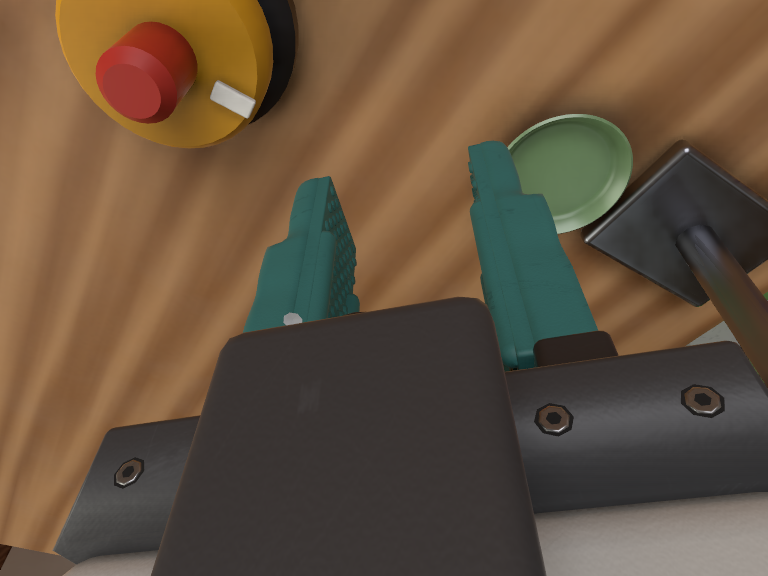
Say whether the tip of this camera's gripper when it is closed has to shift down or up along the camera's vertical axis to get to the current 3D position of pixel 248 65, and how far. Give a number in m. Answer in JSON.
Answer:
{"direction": "up", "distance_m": 0.057}

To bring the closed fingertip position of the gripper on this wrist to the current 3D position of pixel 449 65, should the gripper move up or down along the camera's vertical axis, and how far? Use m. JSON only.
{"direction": "up", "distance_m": 0.074}

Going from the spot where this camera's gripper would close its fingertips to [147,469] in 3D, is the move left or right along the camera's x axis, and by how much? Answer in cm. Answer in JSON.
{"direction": "left", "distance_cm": 4.2}

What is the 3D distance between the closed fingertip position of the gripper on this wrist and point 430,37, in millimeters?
111

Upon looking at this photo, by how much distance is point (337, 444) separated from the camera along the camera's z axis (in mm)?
46

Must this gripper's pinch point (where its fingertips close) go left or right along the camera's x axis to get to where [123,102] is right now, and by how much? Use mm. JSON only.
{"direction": "left", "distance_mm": 94}

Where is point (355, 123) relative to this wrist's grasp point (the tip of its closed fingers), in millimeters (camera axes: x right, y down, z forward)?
(-21, -54, 99)

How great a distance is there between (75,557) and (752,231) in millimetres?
327

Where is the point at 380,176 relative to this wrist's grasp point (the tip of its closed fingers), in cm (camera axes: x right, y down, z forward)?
(-0.9, -3.3, 11.9)

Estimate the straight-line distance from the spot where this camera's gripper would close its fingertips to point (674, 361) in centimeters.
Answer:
9.9

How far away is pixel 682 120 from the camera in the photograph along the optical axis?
0.25 m

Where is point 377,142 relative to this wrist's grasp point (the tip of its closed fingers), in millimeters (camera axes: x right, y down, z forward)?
(-10, -47, 105)

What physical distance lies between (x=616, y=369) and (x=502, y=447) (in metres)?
0.04

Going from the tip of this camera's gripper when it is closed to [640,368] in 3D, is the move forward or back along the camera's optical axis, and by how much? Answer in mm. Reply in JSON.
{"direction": "back", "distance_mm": 87}

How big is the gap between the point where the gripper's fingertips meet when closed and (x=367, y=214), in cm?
13.7

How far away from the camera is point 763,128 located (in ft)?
0.83

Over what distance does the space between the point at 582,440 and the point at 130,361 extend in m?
0.38

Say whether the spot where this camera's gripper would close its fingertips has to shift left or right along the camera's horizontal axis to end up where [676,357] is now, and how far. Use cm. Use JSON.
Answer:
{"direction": "right", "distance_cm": 3.2}

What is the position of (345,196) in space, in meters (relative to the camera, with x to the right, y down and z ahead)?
(-0.021, -0.050, 0.283)

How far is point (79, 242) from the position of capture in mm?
306
